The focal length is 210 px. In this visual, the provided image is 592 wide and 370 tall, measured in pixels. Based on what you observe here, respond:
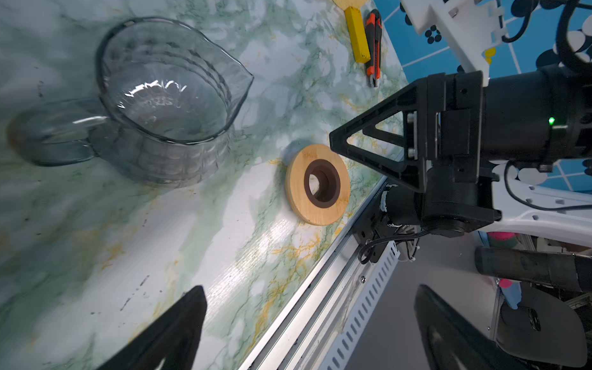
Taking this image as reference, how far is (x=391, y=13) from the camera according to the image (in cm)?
47.4

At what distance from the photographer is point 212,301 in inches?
8.70

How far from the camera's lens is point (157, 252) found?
0.662ft

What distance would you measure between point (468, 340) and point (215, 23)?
0.324 meters

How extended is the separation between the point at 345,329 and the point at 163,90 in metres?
0.350

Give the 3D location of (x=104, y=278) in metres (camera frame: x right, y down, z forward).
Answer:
(-0.150, 0.068, 0.183)

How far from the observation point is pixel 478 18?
0.135 meters

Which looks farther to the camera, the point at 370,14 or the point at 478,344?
the point at 370,14

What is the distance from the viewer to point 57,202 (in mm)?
173

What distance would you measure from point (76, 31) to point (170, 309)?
0.782ft

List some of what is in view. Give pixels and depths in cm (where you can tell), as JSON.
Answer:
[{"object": "orange cutter", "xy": [373, 46], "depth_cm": 39.0}, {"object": "glass carafe", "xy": [163, 105]}]

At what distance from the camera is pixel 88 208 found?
0.593 ft

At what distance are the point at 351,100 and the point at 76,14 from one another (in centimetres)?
33.3

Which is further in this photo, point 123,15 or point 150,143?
point 123,15

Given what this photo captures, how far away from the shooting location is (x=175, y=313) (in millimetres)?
77

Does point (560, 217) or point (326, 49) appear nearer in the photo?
point (560, 217)

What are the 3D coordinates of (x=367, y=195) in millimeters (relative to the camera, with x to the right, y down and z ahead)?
(123, 15, 358)

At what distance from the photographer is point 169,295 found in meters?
0.204
